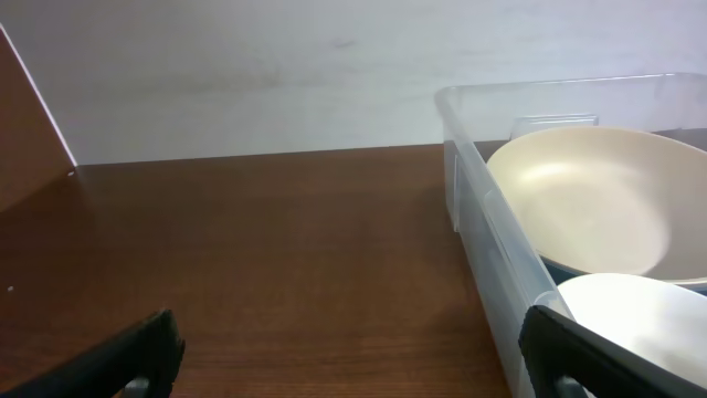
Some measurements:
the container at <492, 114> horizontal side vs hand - right
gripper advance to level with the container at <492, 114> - 33 centimetres
